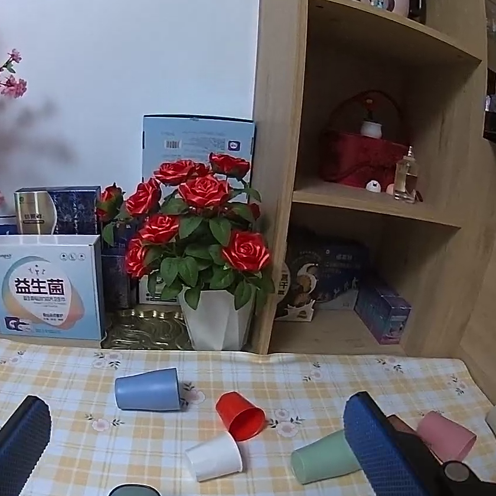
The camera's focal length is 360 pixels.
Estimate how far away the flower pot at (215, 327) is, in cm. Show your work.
Actual span ≈ 13.4 cm
Edges: (185, 320), (250, 320)
Apparent span = 250 - 185 = 65 px
Distance = focal length · actual span / apparent span = 360 · 13.4 / 65 = 74.2 cm
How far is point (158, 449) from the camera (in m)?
0.526
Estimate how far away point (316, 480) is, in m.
0.472
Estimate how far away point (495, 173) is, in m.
0.562
